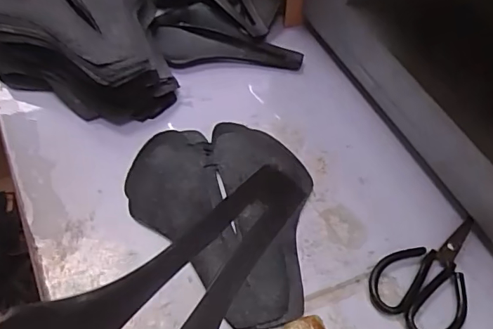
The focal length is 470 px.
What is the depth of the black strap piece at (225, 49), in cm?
66.9
